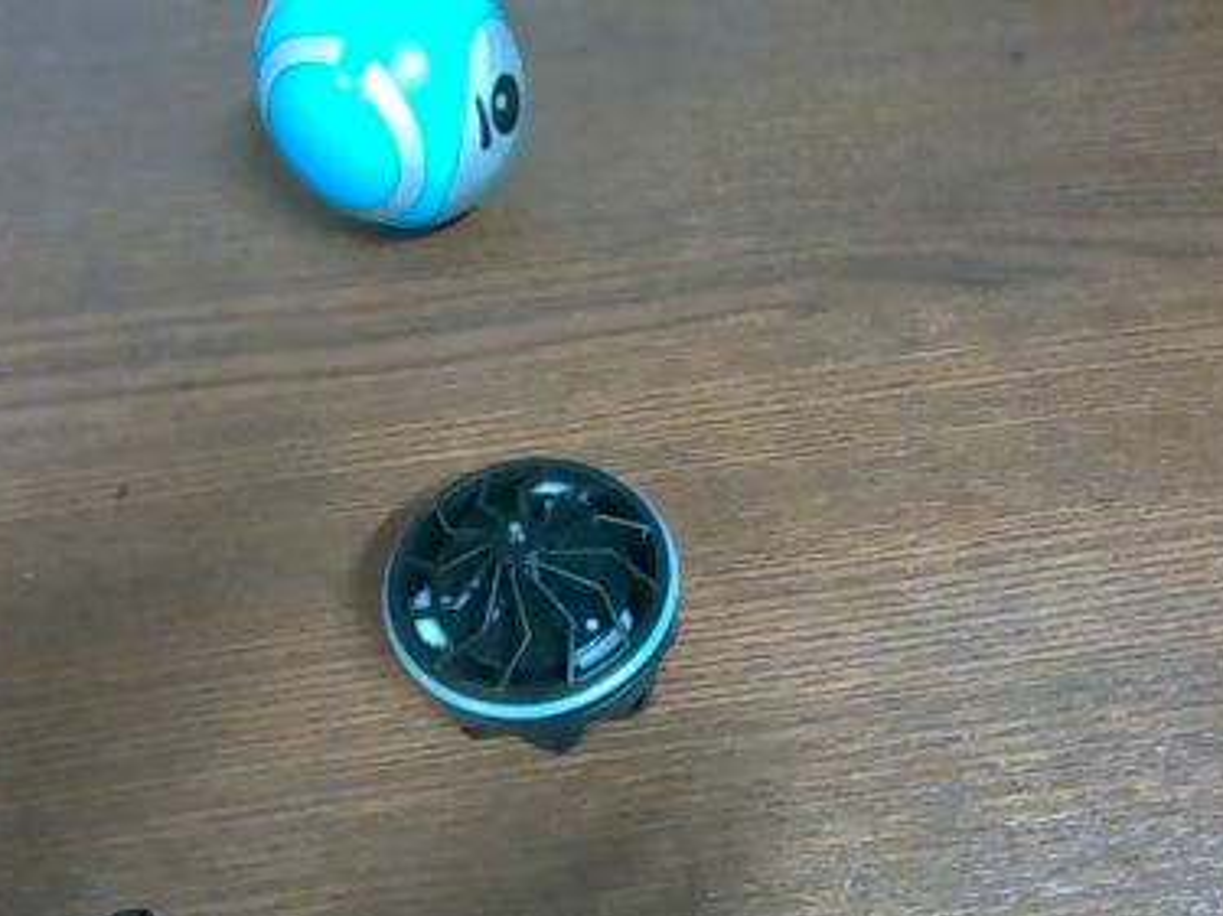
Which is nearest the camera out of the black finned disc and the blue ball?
The black finned disc

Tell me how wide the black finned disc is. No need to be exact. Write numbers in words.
Fifty-two millimetres

